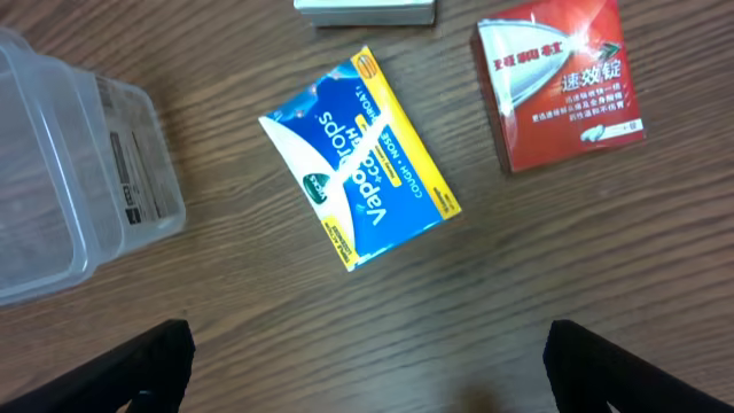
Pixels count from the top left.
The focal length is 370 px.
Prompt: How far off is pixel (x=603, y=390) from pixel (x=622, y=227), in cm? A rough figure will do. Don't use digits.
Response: Twenty centimetres.

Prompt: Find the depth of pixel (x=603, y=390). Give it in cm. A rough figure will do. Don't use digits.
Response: Seven centimetres.

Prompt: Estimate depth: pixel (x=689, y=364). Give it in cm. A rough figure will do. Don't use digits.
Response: Twenty-four centimetres.

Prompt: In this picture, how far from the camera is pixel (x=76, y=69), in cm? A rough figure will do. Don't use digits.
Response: Twenty-one centimetres.

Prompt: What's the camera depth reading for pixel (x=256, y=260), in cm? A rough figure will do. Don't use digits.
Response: Twenty-eight centimetres.

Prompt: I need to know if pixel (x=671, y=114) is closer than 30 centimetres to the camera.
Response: Yes.

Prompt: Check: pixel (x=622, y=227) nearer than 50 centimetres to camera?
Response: Yes.

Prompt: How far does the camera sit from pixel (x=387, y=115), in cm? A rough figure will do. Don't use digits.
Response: Twenty-two centimetres.

